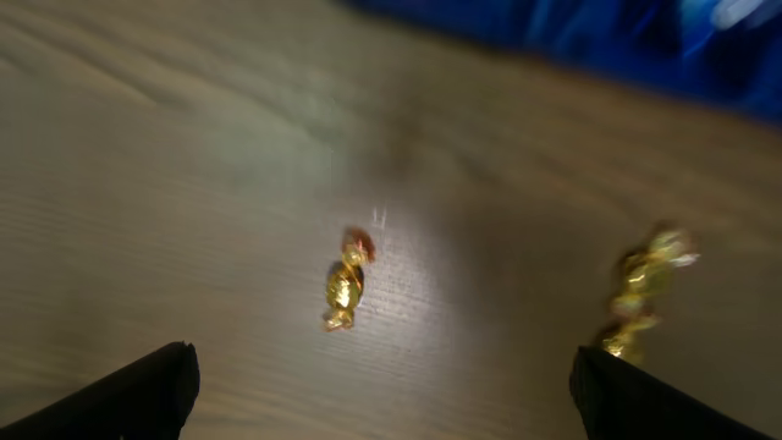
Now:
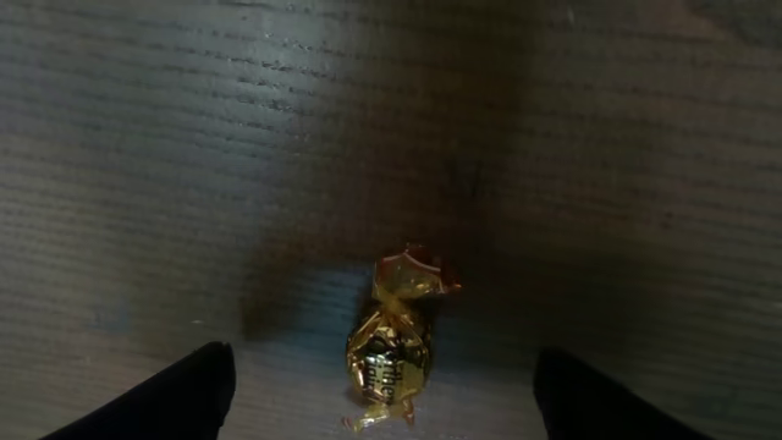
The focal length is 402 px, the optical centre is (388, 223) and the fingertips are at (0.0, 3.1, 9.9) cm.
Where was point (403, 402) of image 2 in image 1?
[352, 309]
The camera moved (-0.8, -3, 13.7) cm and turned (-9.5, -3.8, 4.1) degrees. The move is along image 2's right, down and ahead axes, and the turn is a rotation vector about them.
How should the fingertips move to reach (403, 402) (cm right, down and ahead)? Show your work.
Match in image 1: (352, 309)
Lens distortion: small
Corrected for the turn = (352, 309) rotated by (9.5, 3.8, -4.1) degrees = (383, 242)
Parallax in y = 242 - 402 = -160 px
Pixels from centre = 242 - 223 = 19 px
Depth = (focal length * move down - pixels from centre * move ahead) / parallax = (402 * (-3) - 19 * 13.7) / (-160) = (-1206 - 260.3) / (-160) = -1466.3 / (-160) = 9.2 cm
Right of the camera = (x - centre x) * depth / focal length = (403 - 388) * 9.2 / 402 = 0.3 cm
Down from the camera = (y - centre y) * depth / focal length = (402 - 223) * 9.2 / 402 = 4.1 cm
From the fingertips = (right, down, depth) - fingertips = (0.3, 4.1, 9.2) - (0.0, 3.1, 9.9) = (0.3, 1.0, -0.7) cm
Would the fingertips close on that exact spot? yes
